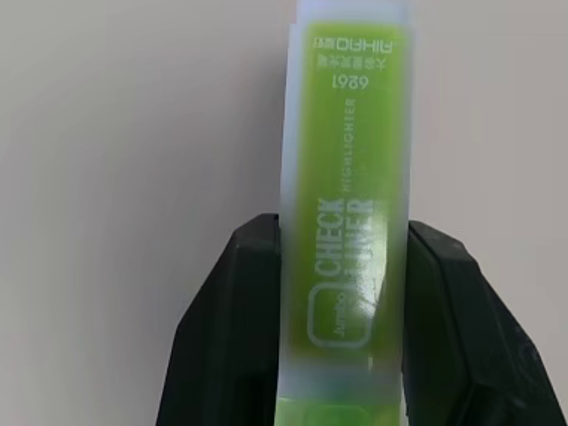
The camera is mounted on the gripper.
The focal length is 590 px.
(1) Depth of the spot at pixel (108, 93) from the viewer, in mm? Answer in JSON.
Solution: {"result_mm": 160}
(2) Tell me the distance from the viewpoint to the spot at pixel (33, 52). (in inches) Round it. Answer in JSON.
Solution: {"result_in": 6}
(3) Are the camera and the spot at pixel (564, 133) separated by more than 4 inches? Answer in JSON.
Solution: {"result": true}
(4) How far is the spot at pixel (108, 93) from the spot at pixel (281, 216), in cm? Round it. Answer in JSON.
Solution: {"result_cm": 8}
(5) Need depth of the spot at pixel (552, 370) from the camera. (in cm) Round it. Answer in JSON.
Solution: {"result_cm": 15}
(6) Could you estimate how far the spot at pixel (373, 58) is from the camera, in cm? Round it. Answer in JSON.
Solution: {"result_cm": 11}
